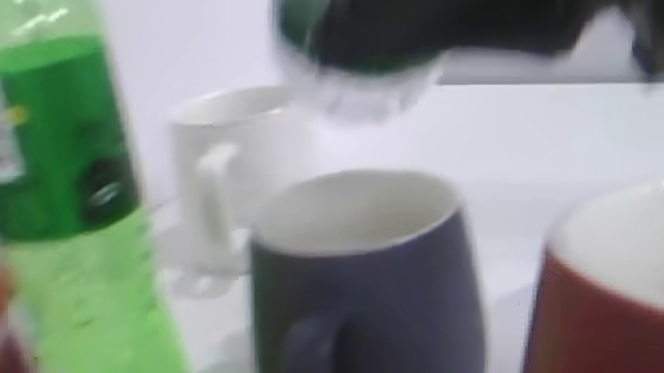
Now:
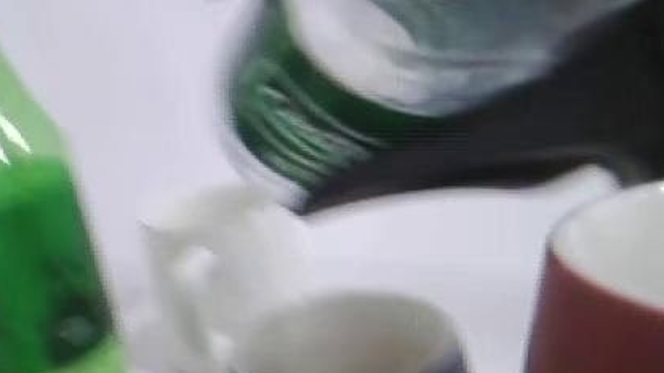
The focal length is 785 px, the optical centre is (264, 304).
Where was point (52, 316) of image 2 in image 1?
[84, 178]
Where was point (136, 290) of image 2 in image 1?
[163, 198]
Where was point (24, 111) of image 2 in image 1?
out of view
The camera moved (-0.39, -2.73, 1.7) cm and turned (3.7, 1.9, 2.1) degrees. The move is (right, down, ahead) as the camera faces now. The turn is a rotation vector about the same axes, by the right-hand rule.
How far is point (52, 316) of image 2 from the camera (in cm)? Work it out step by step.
Same point in image 1: (84, 178)
Lens distortion: small
Without the rotation = (84, 178) rotated by (-3.7, -1.9, -2.1) degrees = (54, 236)
Parallax in y = 236 - 316 = -80 px
Pixels from centre = 236 - 304 = -68 px
Depth = (focal length · move down - pixels from centre · move ahead) / parallax = (785 · (-2.73) - (-68) · 1.7) / (-80) = (-2143.05 - (-115.6)) / (-80) = -2027.45 / (-80) = 25.3 cm
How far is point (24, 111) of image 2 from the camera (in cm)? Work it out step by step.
Same point in image 1: out of view, so can't triangulate
Estimated depth ≈ 25.0 cm
